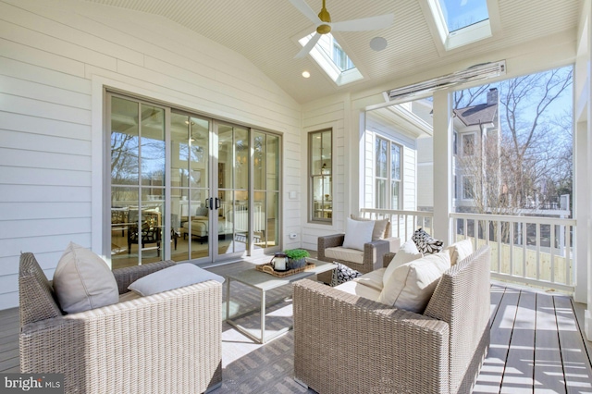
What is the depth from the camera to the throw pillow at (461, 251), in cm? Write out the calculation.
Edges: (449, 255), (473, 246)
Real size across the line of sight ≈ 17.6 cm
Size in pixels = √((473 - 449)² + (255 - 246)²) = 26 px
Focal length ≈ 270 px
Distance = focal length · real size / size in pixels = 270 · 17.6 / 26 = 182.8 cm
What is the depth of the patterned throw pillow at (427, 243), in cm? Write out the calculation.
Edges: (412, 234), (440, 251)
Real size across the line of sight ≈ 31.5 cm
Size in pixels = √((440 - 412)² + (251 - 234)²) = 33 px
Distance = focal length · real size / size in pixels = 270 · 31.5 / 33 = 257.7 cm
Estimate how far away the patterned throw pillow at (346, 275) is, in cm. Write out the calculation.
Edges: (331, 274), (362, 274)
Real size across the line of sight ≈ 29.9 cm
Size in pixels = 362 - 331 = 31 px
Distance = focal length · real size / size in pixels = 270 · 29.9 / 31 = 260.4 cm
